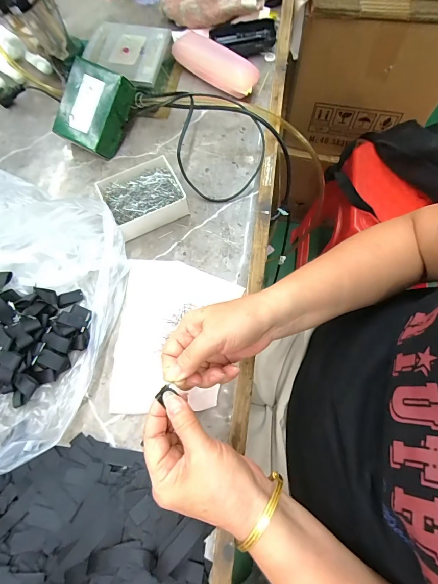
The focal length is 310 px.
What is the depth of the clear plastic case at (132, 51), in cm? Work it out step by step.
Opposite edges: (95, 30), (162, 64)
Real size: about 11.7 cm
Apparent size = sqrt((162 - 95)^2 + (64 - 30)^2) = 75 px
Depth = focal length * real size / apparent size = 310 * 11.7 / 75 = 48.4 cm
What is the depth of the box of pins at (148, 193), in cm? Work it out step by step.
Opposite edges: (112, 213), (180, 183)
Real size: about 10.1 cm
Apparent size = sqrt((180 - 112)^2 + (213 - 183)^2) = 74 px
Depth = focal length * real size / apparent size = 310 * 10.1 / 74 = 42.3 cm
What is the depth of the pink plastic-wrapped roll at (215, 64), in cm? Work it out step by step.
Opposite edges: (174, 42), (254, 86)
Real size: about 14.7 cm
Apparent size = sqrt((254 - 174)^2 + (86 - 42)^2) = 91 px
Depth = focal length * real size / apparent size = 310 * 14.7 / 91 = 50.1 cm
